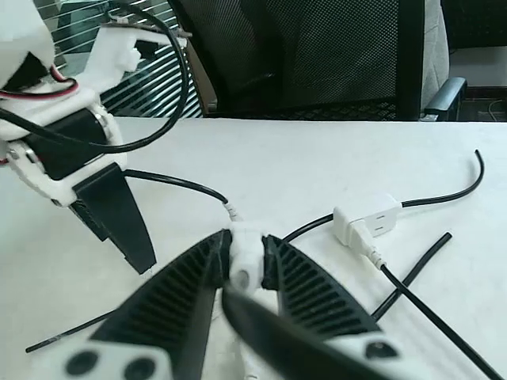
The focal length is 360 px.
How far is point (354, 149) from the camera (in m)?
0.404
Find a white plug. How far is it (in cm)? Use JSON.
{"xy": [361, 218], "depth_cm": 27.1}
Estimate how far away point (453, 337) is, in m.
0.205
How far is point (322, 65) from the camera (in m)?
0.634
